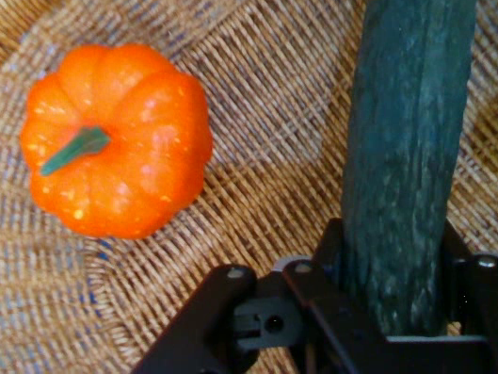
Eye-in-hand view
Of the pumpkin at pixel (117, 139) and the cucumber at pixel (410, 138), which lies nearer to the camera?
That's the cucumber.

